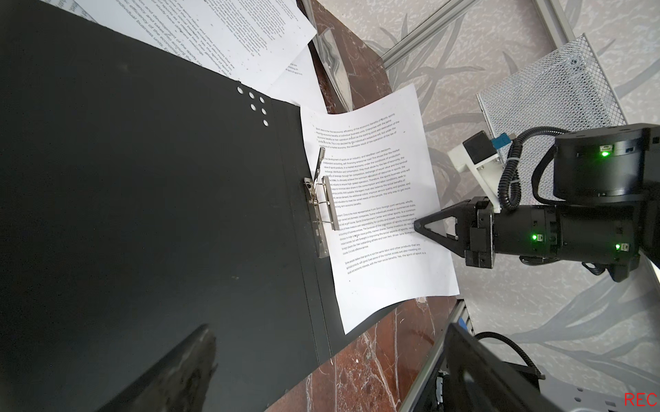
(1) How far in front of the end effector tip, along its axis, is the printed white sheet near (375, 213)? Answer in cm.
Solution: About 25.1 centimetres, forward only.
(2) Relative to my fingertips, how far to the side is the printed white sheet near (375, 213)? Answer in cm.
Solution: 7.5 centimetres right, approximately.
